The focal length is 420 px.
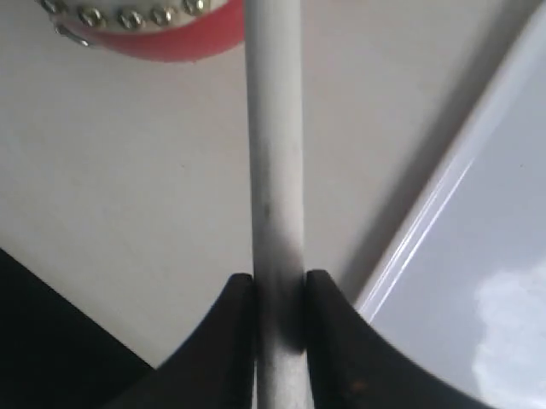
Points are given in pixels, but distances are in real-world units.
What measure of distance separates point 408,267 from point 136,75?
206mm

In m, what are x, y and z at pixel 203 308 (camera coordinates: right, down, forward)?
(-0.047, 0.083, 0.292)

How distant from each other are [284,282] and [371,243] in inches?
6.88

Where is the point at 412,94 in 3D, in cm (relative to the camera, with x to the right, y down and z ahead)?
(8.1, -5.5, 24.3)

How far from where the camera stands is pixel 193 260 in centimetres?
28.4

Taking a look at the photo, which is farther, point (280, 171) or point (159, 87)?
point (159, 87)

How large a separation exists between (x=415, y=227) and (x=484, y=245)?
0.146ft

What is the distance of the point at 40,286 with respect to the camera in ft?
0.982

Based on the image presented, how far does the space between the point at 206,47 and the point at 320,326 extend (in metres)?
0.129

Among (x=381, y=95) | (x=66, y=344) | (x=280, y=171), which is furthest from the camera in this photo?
(x=66, y=344)

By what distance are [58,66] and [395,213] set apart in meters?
0.225

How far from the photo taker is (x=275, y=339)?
0.105 metres

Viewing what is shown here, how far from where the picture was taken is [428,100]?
243 millimetres

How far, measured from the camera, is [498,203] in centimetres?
25.5

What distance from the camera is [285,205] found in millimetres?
102

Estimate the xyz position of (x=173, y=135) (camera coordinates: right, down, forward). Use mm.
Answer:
(-61, -34, 263)

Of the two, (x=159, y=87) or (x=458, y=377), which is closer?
(x=159, y=87)

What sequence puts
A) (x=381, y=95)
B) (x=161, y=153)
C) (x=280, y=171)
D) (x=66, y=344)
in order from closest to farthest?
(x=280, y=171), (x=381, y=95), (x=161, y=153), (x=66, y=344)

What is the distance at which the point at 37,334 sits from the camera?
30.8 cm

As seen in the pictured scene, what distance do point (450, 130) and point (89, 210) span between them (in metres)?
0.233

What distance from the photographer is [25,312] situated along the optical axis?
0.305 meters

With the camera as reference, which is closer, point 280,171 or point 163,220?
point 280,171

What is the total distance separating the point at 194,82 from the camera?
253 mm
